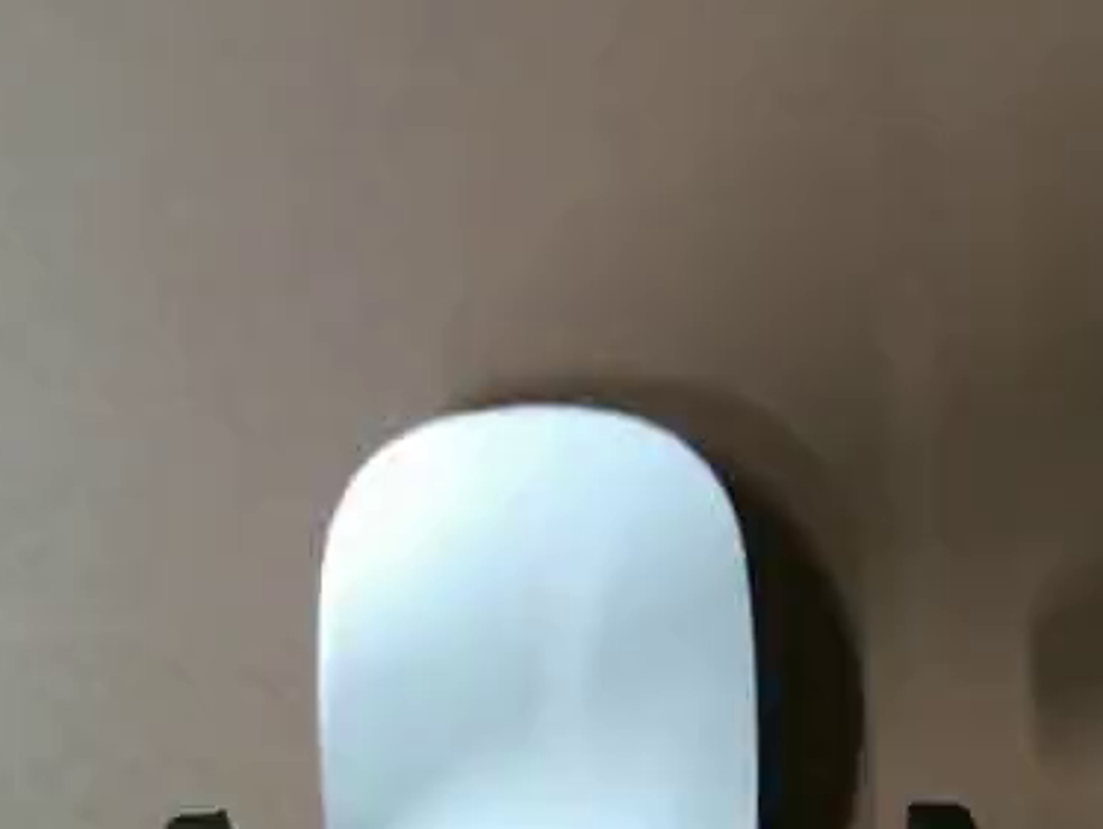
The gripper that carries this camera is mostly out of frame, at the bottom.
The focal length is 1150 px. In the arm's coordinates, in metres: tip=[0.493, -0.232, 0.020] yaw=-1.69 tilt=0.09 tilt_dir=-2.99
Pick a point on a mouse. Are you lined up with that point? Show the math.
Mouse: at (538, 744)
Where the gripper would land: (581, 821)
Error right in the picture ≈ -0.006 m
Error up in the picture ≈ 0.012 m
Picture right, in the arm's axes = (cos(yaw), sin(yaw)) = (cos(-1.69), sin(-1.69)) = (-0.119, -0.993)
Picture up, in the arm's axes = (-sin(yaw), cos(yaw)) = (0.993, -0.119)
Move = error right × picture right + error up × picture up = -0.006 × (-0.119, -0.993) + 0.012 × (0.993, -0.119) = (0.013, 0.005) m
Goal = tip + move = (0.493, -0.232) + (0.013, 0.005) = (0.506, -0.227) m
Length of the move = √(0.013² + 0.005²) = 0.014 m
Lined up (within 0.02 m)? 0.014 < 0.02, so yes
